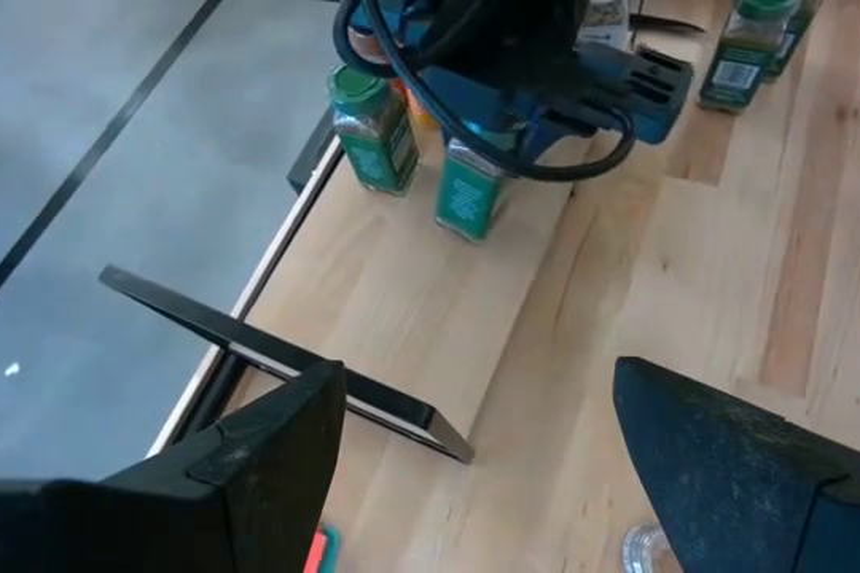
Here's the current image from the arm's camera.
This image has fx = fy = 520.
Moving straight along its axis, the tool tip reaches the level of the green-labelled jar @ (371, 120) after 27.6 cm.
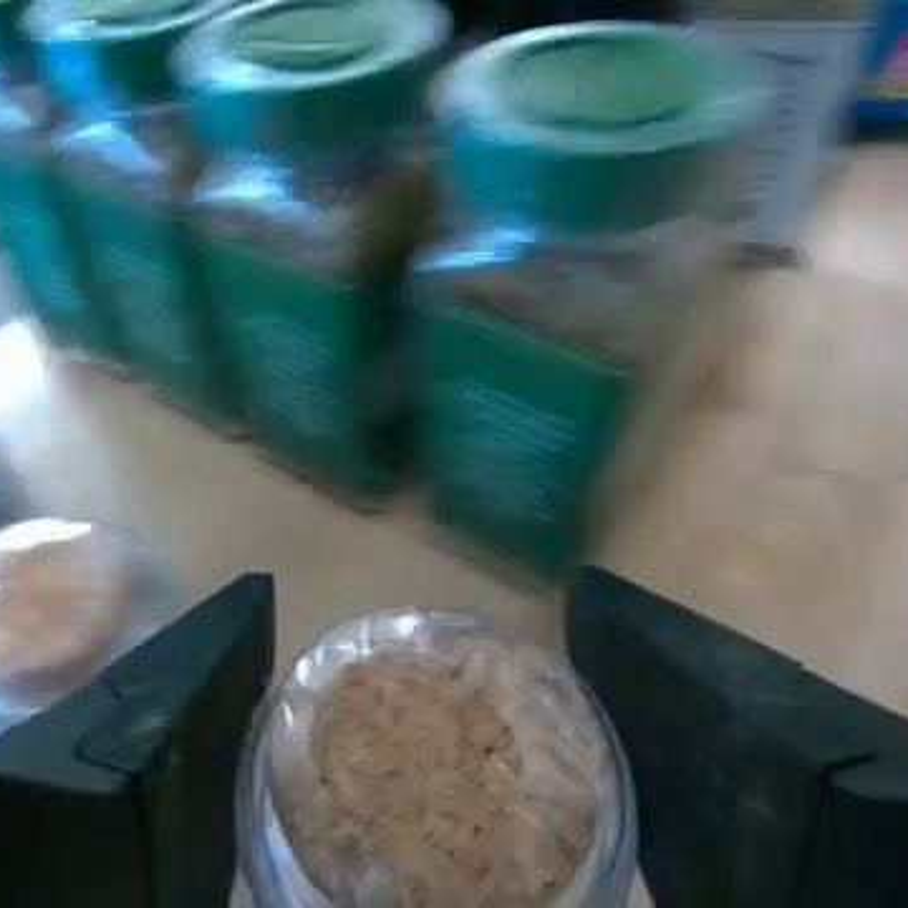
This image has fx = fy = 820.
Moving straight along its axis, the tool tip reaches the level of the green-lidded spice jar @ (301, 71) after 5.9 cm.
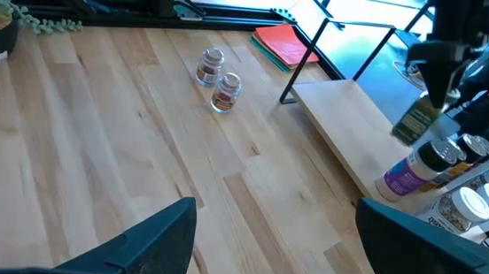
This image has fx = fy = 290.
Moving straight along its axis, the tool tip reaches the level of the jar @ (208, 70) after 44.1 cm.
